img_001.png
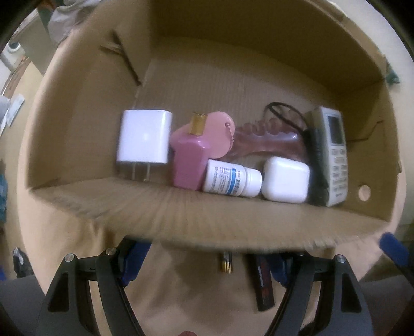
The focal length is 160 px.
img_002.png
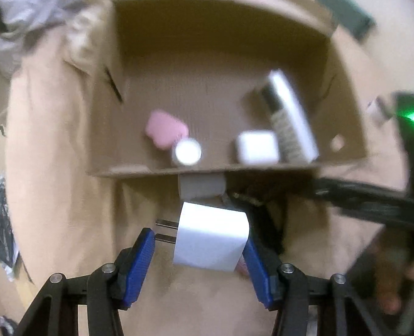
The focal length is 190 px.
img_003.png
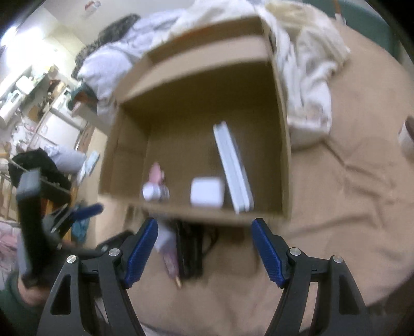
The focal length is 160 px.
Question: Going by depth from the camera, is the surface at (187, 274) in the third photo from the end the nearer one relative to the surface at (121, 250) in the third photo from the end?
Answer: nope

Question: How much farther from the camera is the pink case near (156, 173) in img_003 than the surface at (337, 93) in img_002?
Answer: 7.9 cm

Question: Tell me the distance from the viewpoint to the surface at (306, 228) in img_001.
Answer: about 6.7 cm

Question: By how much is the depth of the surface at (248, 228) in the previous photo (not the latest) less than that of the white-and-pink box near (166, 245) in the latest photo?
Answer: 11.8 cm

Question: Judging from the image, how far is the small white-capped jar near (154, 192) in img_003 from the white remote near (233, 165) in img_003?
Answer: about 13.1 cm

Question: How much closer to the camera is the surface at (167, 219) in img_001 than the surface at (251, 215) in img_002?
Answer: 14.6 cm

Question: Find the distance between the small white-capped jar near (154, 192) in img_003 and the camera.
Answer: about 24.6 cm

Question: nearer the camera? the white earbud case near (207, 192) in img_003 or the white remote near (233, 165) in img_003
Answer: the white remote

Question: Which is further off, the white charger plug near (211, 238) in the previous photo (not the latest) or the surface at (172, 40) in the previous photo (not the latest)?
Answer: the surface at (172, 40) in the previous photo (not the latest)

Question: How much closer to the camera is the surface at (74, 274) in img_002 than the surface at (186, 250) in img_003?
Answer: 7.7 cm

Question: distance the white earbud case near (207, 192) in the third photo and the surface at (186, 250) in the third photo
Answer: about 9.3 cm

